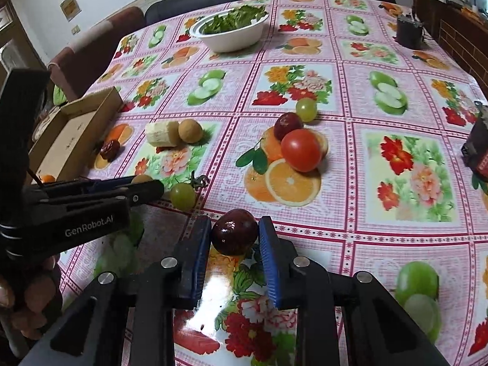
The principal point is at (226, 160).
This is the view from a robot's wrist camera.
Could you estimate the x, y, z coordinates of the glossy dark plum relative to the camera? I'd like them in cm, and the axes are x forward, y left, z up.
(10.8, -0.1, -3.6)
